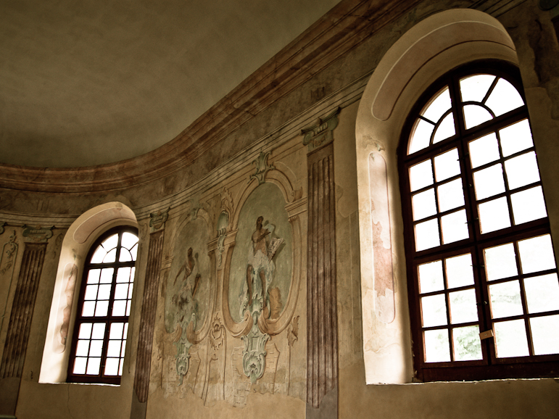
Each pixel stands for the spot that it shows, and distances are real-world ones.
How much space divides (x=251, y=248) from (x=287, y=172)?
110 cm

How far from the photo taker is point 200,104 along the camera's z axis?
8.66 meters

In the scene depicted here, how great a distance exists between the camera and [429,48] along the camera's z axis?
523cm

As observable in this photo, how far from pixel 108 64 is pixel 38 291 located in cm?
452

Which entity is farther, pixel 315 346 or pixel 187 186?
pixel 187 186

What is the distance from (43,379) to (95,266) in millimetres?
2303

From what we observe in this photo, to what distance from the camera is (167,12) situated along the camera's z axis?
7.40 m

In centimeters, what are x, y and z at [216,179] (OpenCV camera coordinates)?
(-99, -47, 786)

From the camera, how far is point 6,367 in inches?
356

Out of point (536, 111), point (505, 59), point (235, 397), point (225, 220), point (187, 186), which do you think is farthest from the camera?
point (187, 186)

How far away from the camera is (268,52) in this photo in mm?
7278

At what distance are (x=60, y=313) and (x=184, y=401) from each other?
406 cm

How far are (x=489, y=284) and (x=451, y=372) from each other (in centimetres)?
81

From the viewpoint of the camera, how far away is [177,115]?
30.0ft

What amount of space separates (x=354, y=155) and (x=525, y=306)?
227cm

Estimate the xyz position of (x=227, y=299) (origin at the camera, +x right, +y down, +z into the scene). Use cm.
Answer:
(-70, 120, 675)

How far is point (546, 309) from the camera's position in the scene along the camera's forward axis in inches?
148

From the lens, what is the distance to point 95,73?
28.8ft

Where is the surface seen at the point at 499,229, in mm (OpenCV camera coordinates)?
(1858, 168, 4228)

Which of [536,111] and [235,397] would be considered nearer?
[536,111]

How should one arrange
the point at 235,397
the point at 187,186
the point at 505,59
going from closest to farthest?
1. the point at 505,59
2. the point at 235,397
3. the point at 187,186

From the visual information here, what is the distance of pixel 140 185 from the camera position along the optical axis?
9.75 meters
